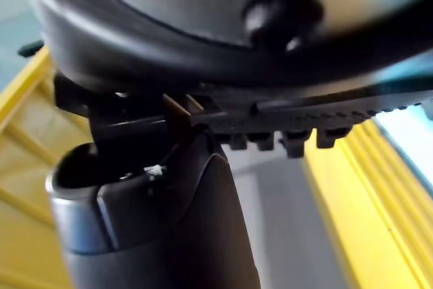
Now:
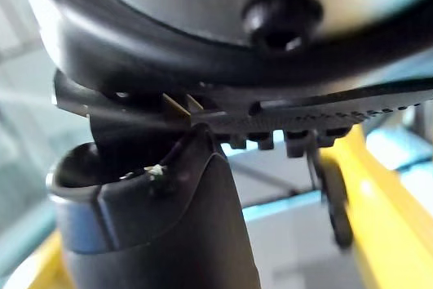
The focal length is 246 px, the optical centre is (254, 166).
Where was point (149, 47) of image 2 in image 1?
moved
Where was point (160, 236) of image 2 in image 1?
on the gripper
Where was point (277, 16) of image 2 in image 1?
on the gripper
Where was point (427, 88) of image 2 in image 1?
on the gripper
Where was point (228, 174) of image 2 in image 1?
on the gripper
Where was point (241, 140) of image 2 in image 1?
on the gripper
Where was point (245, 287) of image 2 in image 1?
on the gripper
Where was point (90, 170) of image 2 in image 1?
on the gripper
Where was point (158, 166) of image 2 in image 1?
on the gripper
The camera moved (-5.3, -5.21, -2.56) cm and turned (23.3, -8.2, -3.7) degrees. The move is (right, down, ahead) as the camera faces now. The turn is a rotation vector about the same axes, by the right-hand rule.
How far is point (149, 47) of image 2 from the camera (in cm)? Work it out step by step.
In image 1: it moved, so can't triangulate
Depth ≈ 5.4 cm
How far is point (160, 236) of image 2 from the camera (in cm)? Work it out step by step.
In image 1: it moves with the camera, so can't triangulate
Depth ≈ 5.2 cm
